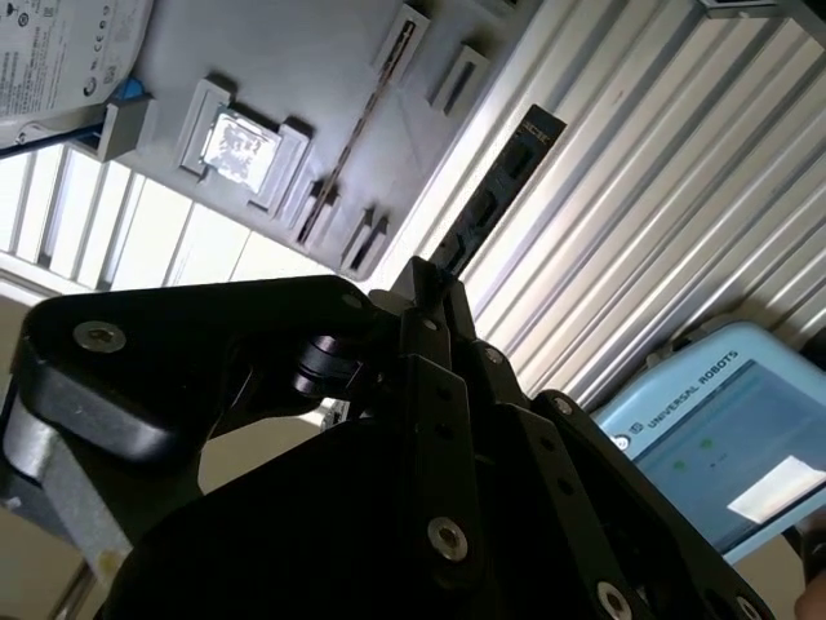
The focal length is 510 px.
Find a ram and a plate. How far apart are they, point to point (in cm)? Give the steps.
Ram: pixel (497, 194), depth ≈ 13.8 cm
Plate: pixel (260, 53), depth ≈ 27.5 cm
Difference across the image ≈ 15.1 cm
Depth difference = 27.5 - 13.8 = 13.7 cm
Distance = √(difference across the image² + depth difference²) = √(15.1² + 13.7²) = 20.4 cm
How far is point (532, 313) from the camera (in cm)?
36.5
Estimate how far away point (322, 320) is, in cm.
10.0
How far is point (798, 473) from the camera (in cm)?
40.4
